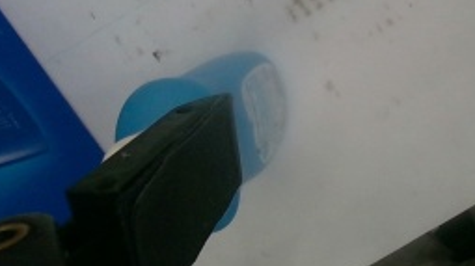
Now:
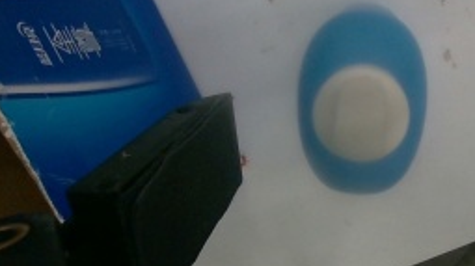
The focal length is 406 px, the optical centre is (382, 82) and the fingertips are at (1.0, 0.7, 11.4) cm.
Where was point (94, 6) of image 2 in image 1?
out of view
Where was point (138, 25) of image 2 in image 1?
[25, 101]
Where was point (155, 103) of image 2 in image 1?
[45, 173]
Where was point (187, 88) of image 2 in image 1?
[86, 150]
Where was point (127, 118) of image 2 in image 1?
[6, 192]
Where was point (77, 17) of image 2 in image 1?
out of view
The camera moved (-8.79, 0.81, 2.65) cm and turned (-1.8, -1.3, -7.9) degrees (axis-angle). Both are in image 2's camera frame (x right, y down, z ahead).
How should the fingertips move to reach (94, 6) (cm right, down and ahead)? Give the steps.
Same point in image 1: out of view, so can't triangulate
Estimated depth ~ 23.6 cm
Right of the camera ~ -17.0 cm
Down from the camera ~ -4.5 cm
Offset = (right, down, depth) - fingertips = (-17.0, -4.5, 23.6) - (1.0, 0.7, 11.4) = (-18.0, -5.2, 12.2) cm
Would the fingertips close on that exact spot? no
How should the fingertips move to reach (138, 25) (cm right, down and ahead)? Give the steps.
Same point in image 1: (25, 101)
Lens distortion: small
With the camera's turn undone = (25, 101) rotated by (1.8, 1.3, 7.9) degrees = (42, 40)
Parallax in x = 42 - 138 = -96 px
Pixels from centre = 42 - 382 = -340 px
Depth = (focal length * move right - pixels from centre * move ahead) / parallax = (406 * (-8.79) - (-340) * 2.65) / (-96) = (-3568.74 - (-901)) / (-96) = -2667.74 / (-96) = 27.8 cm
Right of the camera = (x - centre x) * depth / focal length = (138 - 382) * 27.8 / 406 = -16.7 cm
Down from the camera = (y - centre y) * depth / focal length = (25 - 82) * 27.8 / 406 = -3.9 cm
Offset = (right, down, depth) - fingertips = (-16.7, -3.9, 27.8) - (1.0, 0.7, 11.4) = (-17.7, -4.6, 16.4) cm
Would the fingertips close on that exact spot? no
